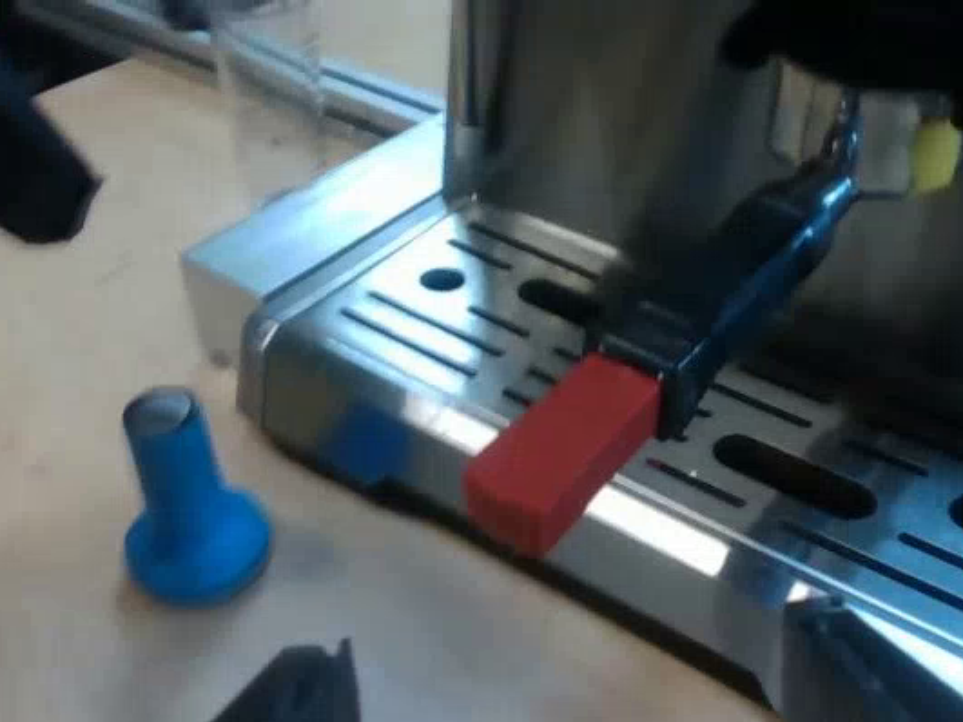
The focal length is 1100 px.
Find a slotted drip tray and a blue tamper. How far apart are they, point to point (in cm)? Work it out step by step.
Slotted drip tray: at (934, 517), depth ≈ 34.8 cm
Blue tamper: at (200, 534), depth ≈ 38.7 cm
Offset in the image plane ≈ 24.2 cm
Depth offset = 38.7 - 34.8 = 3.9 cm
Total distance = sqrt(offset in the image plane^2 + depth offset^2) = sqrt(24.2^2 + 3.9^2) = 24.5 cm
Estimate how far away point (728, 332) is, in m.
0.255
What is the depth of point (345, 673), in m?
0.118
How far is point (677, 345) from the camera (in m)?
0.245
